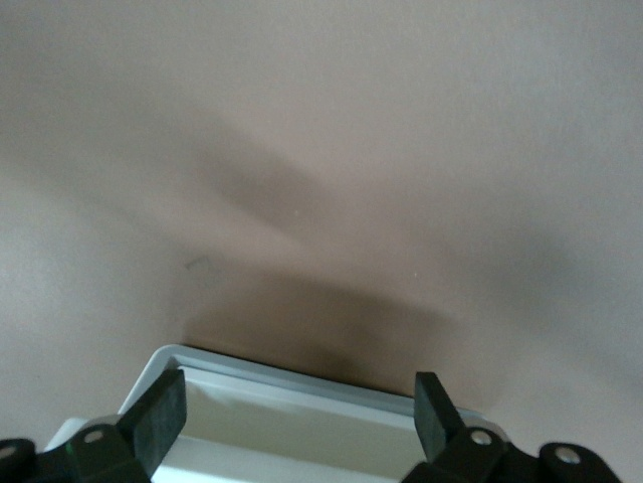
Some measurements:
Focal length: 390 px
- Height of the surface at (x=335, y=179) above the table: 0.0 centimeters
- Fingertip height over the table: 12.2 centimeters
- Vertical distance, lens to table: 23.9 centimeters
